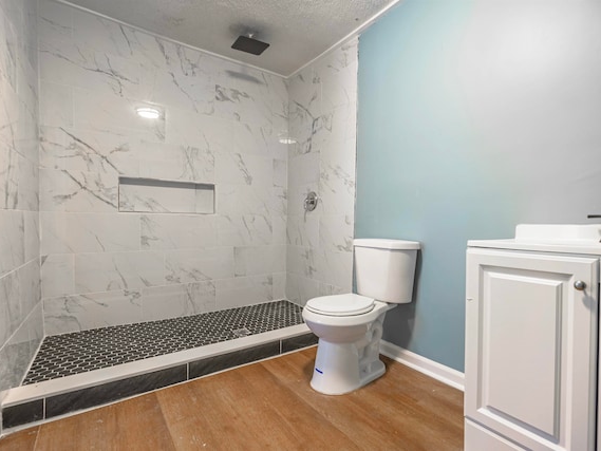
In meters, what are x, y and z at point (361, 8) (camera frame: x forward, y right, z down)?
(1.99, 0.40, -1.41)

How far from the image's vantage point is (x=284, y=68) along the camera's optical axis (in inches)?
111

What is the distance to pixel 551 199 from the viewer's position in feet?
4.12

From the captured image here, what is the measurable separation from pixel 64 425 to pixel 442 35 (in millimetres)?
2608

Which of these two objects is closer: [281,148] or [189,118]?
[189,118]

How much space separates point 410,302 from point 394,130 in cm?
108

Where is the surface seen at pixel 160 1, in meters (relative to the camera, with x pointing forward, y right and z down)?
(2.03, -0.90, -1.44)

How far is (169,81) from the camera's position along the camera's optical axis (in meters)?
2.46

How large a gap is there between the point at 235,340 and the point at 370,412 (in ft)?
3.04

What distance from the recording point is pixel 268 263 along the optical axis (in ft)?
9.73

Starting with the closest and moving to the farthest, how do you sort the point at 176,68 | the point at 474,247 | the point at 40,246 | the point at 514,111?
the point at 474,247
the point at 514,111
the point at 40,246
the point at 176,68

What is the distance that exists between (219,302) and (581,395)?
2.41m

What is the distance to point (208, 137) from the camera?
2633mm

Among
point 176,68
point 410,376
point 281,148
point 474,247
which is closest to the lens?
point 474,247

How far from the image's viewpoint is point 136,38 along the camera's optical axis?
2.34 m

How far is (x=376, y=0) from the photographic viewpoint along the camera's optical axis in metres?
1.91

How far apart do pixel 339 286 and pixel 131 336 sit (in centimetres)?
148

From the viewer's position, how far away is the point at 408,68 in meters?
1.86

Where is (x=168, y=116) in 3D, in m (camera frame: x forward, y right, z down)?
(2.46, -1.02, -0.85)

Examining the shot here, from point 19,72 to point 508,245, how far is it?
2.34 m

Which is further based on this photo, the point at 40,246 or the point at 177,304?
the point at 177,304

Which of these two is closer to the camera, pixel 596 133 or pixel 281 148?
pixel 596 133

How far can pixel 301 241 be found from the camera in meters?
2.83
